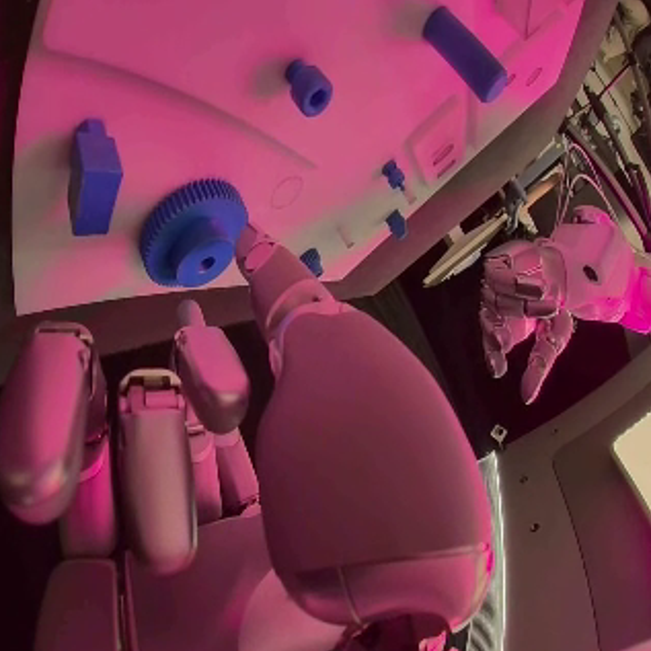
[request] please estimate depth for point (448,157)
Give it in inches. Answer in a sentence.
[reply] From where the picture was taken, point (448,157) is about 9.8 inches away.
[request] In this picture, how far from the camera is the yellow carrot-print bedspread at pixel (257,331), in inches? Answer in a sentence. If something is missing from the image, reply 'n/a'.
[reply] n/a
